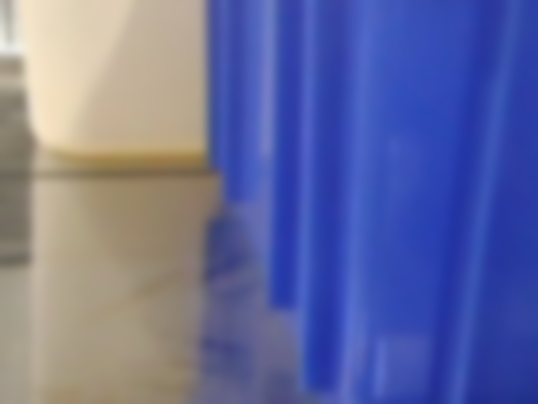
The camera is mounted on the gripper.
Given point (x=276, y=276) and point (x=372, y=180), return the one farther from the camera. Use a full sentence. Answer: Comparing how far point (x=276, y=276) and point (x=372, y=180) are from the camera, the farther is point (x=276, y=276).
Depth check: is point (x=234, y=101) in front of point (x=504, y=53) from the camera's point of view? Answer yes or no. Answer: no
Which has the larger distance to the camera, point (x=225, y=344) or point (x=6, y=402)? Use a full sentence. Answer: Of point (x=225, y=344) and point (x=6, y=402), the one farther from the camera is point (x=225, y=344).
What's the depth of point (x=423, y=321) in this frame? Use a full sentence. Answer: Looking through the camera, point (x=423, y=321) is about 26.3 cm away.
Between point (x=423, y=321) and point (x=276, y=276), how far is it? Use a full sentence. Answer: The vector from point (x=276, y=276) to point (x=423, y=321) has a length of 10.2 cm.
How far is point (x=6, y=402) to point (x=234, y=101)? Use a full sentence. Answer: Point (x=234, y=101) lies at a distance from point (x=6, y=402) of about 20.8 cm.
